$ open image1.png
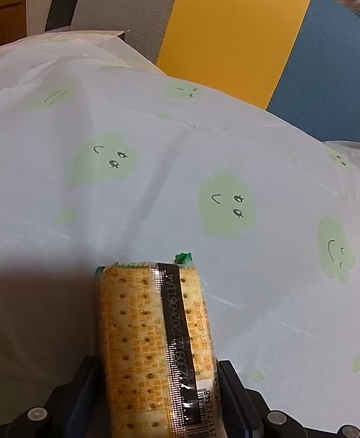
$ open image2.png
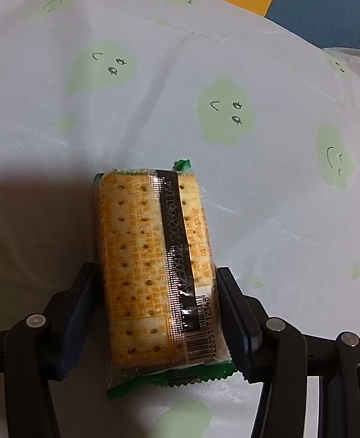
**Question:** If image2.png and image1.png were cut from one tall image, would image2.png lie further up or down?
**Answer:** down

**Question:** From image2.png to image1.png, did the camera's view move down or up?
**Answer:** up

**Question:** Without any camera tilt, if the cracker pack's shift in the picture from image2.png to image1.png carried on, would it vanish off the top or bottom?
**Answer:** bottom

